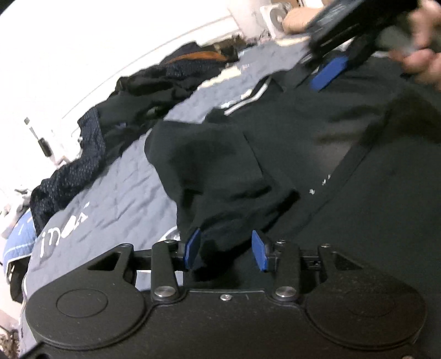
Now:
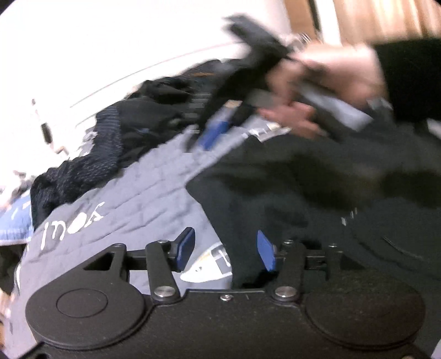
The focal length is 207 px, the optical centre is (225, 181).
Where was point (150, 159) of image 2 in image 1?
[129, 152]
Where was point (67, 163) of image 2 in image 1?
[56, 172]
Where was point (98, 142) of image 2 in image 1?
[84, 146]
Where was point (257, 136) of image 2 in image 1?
[226, 109]
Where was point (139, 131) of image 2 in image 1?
[118, 127]
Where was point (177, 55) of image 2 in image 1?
[158, 45]
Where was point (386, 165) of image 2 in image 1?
[368, 115]
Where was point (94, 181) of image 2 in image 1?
[81, 184]
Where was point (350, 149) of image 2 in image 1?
[325, 104]
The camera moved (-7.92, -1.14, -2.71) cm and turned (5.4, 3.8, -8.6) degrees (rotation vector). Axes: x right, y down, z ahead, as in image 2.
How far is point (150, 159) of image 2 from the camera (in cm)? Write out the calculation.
Same point in image 1: (129, 152)
Lens distortion: too large to triangulate
Estimated depth ≈ 53.4 cm
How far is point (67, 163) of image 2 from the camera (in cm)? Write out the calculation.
Same point in image 1: (56, 172)
Lens distortion: too large to triangulate
Estimated depth ≈ 46.1 cm
